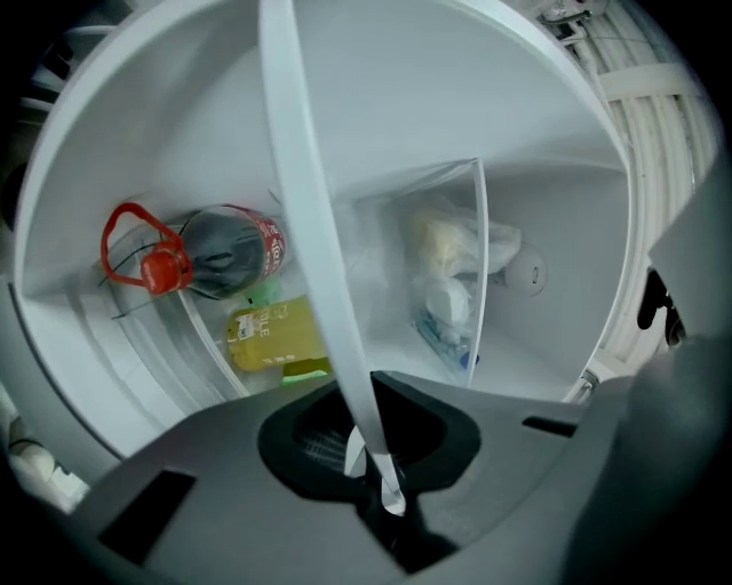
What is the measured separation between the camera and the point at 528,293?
0.305 metres

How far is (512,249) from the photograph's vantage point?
0.298m

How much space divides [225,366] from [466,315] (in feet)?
1.383

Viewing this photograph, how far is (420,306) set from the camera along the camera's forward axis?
1.531 feet

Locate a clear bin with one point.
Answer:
(447,274)

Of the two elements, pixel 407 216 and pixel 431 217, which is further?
pixel 407 216

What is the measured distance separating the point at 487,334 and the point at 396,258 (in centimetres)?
34.6

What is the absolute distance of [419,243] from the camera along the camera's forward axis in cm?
39.8

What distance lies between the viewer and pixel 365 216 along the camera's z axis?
42.2 centimetres

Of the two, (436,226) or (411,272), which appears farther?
(411,272)

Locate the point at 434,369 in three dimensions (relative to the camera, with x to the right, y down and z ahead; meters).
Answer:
(0.160, 0.204, 0.394)

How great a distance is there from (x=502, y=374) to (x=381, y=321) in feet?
1.185

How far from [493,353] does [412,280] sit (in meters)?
0.305

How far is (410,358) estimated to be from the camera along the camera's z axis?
17.31 inches

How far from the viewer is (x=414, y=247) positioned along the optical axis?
16.73 inches

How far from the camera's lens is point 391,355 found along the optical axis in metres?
0.457

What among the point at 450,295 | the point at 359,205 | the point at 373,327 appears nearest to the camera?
the point at 450,295

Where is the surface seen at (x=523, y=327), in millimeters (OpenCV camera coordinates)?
(361, 93, 325)
